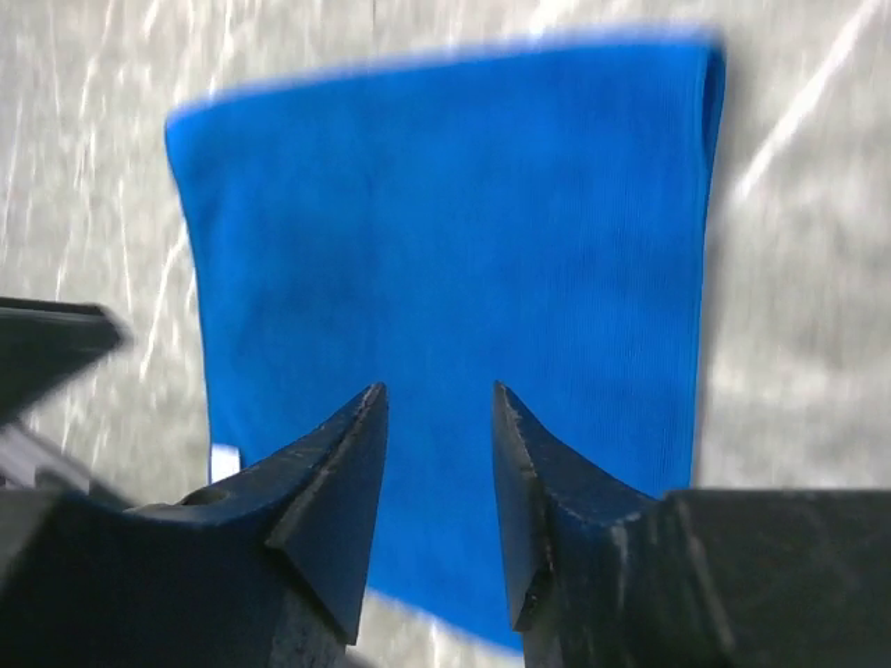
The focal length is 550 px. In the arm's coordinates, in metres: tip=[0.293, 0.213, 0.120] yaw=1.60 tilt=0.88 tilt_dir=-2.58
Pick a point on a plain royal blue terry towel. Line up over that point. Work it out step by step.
Plain royal blue terry towel: pixel (435, 230)
Spot straight below the gripper: (570, 343)
Offset right in the picture: about -0.069 m
Offset up in the picture: about 0.050 m
Picture right, in the arm's axes = (cos(yaw), sin(yaw)) = (cos(1.60), sin(1.60)) = (-0.029, 1.000)
Picture up, in the arm's axes = (-sin(yaw), cos(yaw)) = (-1.000, -0.029)
Move = offset right * picture right + offset up * picture up = -0.069 * (-0.029, 1.000) + 0.050 * (-1.000, -0.029) = (-0.048, -0.070) m
Target = tip + move = (0.293, 0.213) + (-0.048, -0.070) = (0.245, 0.143) m
Distance to move = sqrt((-0.048)^2 + (-0.070)^2) = 0.085 m
Lined up to begin with (within 0.02 m)? 0.085 >= 0.02, so no
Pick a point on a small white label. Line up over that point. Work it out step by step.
Small white label: pixel (224, 455)
Spot straight below the gripper: (570, 343)
Offset right in the picture: about -0.250 m
Offset up in the picture: about -0.101 m
Picture right, in the arm's axes = (cos(yaw), sin(yaw)) = (cos(1.60), sin(1.60)) = (-0.029, 1.000)
Picture up, in the arm's axes = (-sin(yaw), cos(yaw)) = (-1.000, -0.029)
Move = offset right * picture right + offset up * picture up = -0.250 * (-0.029, 1.000) + (-0.101) * (-1.000, -0.029) = (0.108, -0.247) m
Target = tip + move = (0.293, 0.213) + (0.108, -0.247) = (0.401, -0.034) m
Distance to move = sqrt(0.108^2 + (-0.247)^2) = 0.270 m
Lined up to begin with (within 0.02 m)? 0.270 >= 0.02, so no
